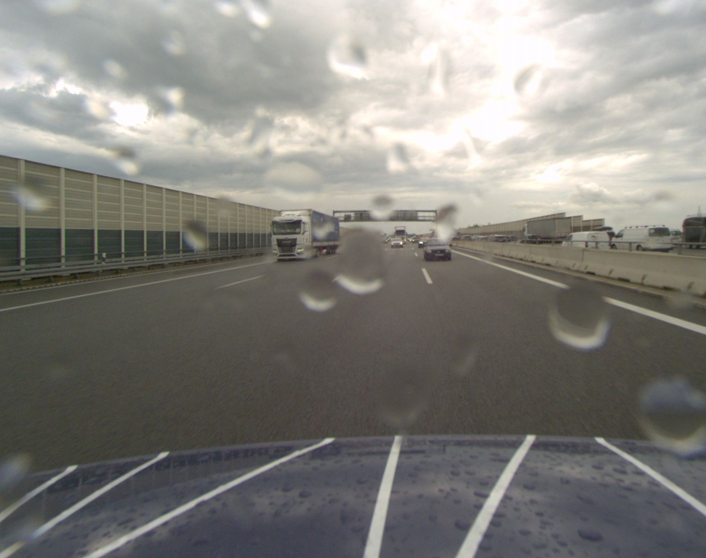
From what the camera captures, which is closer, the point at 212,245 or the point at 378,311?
the point at 378,311

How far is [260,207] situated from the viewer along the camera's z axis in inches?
1809

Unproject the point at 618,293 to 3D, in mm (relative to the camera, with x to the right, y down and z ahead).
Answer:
(6821, 394, 9352)

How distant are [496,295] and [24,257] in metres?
20.3

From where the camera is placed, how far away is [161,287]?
52.8 ft

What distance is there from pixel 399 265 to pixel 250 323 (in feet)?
47.8

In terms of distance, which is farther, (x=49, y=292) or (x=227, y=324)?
(x=49, y=292)

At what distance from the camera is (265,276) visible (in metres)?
19.2

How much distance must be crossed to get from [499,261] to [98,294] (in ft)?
60.3

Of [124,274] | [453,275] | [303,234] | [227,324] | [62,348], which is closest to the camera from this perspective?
[62,348]

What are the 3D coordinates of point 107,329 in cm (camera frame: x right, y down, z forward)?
(-492, 97, 880)

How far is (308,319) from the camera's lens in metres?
8.53

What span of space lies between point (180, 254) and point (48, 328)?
22477mm

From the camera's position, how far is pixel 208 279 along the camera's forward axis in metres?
19.0

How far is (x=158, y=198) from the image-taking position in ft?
91.9

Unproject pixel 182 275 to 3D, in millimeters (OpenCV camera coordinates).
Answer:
(-8778, -304, 21981)

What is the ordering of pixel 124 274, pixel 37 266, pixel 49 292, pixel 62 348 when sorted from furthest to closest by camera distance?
pixel 124 274 → pixel 37 266 → pixel 49 292 → pixel 62 348

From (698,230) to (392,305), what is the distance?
3348 centimetres

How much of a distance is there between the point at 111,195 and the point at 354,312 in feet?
69.2

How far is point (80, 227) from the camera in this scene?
72.3 feet

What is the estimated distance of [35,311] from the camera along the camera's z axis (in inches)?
466

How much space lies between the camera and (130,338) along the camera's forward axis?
779 centimetres

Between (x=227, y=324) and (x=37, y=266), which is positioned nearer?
(x=227, y=324)
